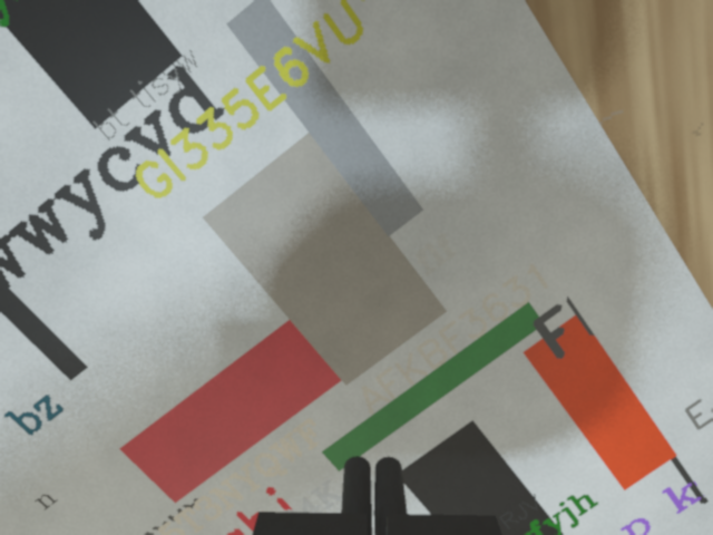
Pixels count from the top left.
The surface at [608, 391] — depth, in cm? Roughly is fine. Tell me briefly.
It's roughly 14 cm from the lens.

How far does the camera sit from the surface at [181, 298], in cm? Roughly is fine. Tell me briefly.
About 13 cm from the camera.

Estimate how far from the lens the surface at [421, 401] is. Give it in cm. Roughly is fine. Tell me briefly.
It's 14 cm away.

